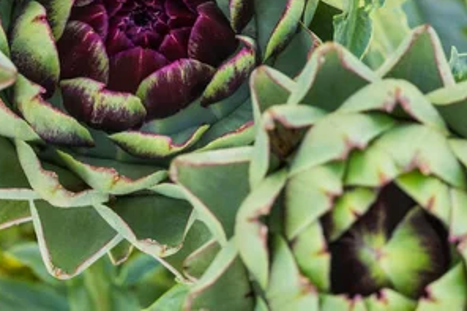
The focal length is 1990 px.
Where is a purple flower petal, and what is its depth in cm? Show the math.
Location: (101, 106)
Edges: (60, 86), (144, 120)
Size in pixels = √((144 - 60)² + (120 - 86)²) = 91 px
True size ≈ 2.4 cm
Distance from the camera = focal length × true size / size in pixels = 1990 × 2.4 / 91 = 52.5 cm
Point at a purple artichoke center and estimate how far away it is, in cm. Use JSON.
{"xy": [136, 40], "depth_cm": 55.1}
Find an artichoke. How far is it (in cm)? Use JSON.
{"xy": [128, 27], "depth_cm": 55.1}
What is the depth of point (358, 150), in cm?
49.1
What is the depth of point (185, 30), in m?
0.553
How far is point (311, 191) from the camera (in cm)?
48.6
